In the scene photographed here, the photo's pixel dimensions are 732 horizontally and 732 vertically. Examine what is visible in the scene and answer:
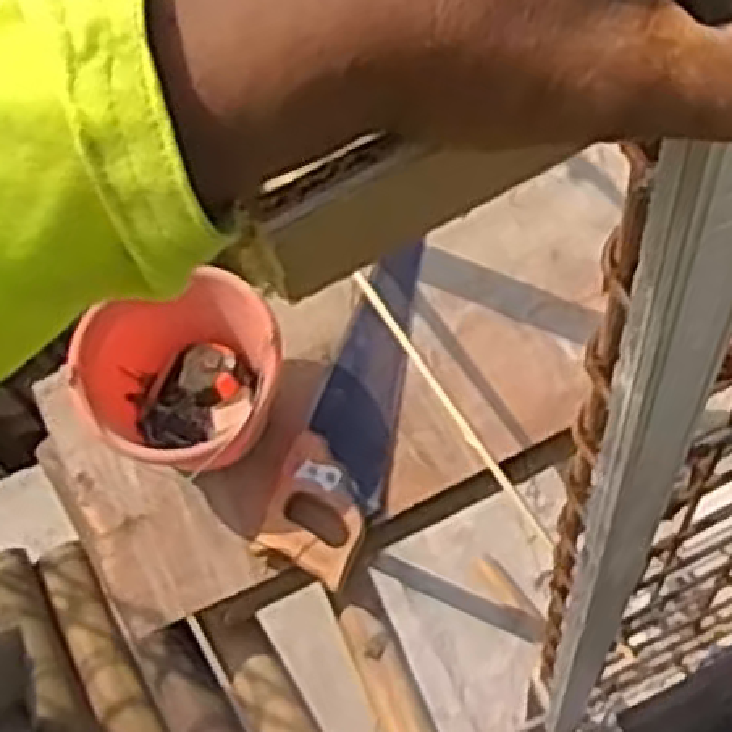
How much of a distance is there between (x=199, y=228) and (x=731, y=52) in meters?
0.11

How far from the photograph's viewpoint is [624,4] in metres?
0.22

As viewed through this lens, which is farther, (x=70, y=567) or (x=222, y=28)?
(x=70, y=567)

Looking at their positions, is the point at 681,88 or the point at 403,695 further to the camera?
the point at 403,695

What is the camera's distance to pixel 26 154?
227 millimetres

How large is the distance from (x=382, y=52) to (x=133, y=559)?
1.32 meters

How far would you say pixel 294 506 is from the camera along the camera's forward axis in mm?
1417

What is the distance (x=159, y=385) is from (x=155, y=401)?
2.1cm

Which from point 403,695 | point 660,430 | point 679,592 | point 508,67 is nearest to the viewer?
point 508,67

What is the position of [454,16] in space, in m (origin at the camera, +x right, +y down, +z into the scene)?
(0.018, -0.068, 0.220)

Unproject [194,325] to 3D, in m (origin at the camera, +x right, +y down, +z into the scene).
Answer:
(-0.218, -0.052, 1.489)

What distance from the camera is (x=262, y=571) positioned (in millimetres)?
1415

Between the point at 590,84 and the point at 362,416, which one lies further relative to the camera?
the point at 362,416

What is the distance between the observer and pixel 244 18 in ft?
0.74

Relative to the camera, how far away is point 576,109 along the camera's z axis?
0.23 m

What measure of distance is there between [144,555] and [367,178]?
1269 millimetres

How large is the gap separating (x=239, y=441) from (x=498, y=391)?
395 millimetres

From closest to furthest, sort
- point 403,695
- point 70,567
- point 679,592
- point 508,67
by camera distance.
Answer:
point 508,67
point 679,592
point 403,695
point 70,567

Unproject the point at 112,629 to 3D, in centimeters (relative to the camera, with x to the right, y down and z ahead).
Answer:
(-32.4, 34.1, 148.8)

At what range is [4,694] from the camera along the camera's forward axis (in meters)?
1.33

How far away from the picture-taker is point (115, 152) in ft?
0.72

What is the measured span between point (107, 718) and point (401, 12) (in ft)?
4.46

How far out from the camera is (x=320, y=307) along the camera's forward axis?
152.4 cm
